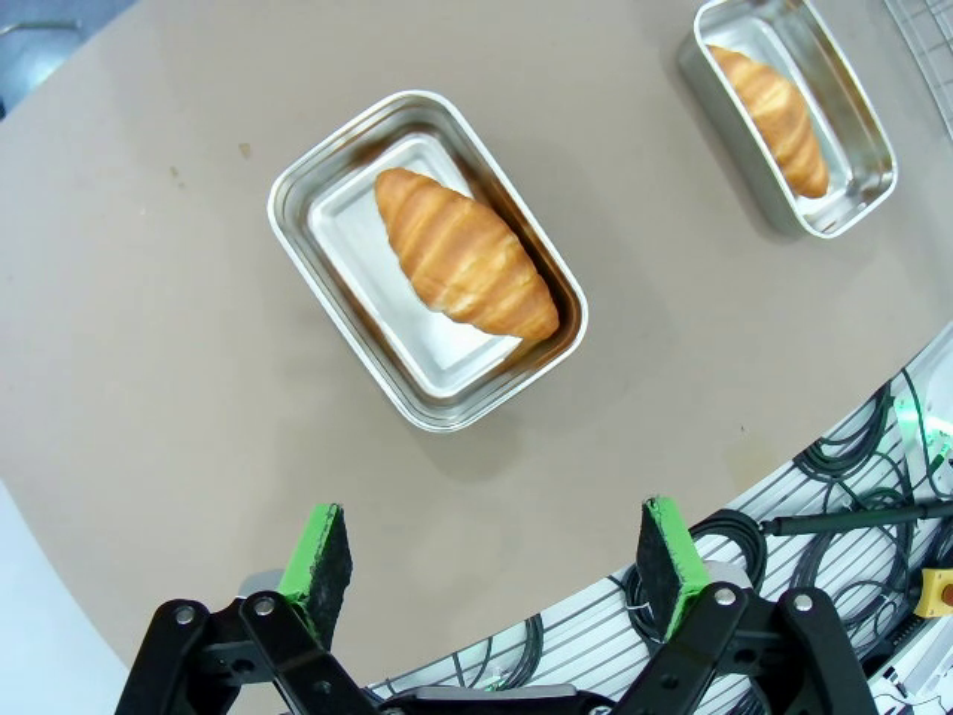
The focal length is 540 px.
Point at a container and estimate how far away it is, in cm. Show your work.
Location: (444, 373)
Opposite edges: (337, 132), (518, 390)
Span in pixels = sqrt((518 - 337)^2 + (390 - 132)^2) = 315 px
Real span ≈ 19.2 cm
Depth = focal length * real span / span in pixels = 540 * 19.2 / 315 = 32.9 cm
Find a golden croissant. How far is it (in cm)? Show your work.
Location: (465, 261)
Opposite edges: (408, 172), (509, 334)
Span in pixels = sqrt((509 - 408)^2 + (334 - 172)^2) = 191 px
Real span ≈ 12.0 cm
Depth = focal length * real span / span in pixels = 540 * 12.0 / 191 = 33.9 cm
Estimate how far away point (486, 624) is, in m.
0.396
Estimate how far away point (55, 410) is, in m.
0.353
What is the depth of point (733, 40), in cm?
34.0
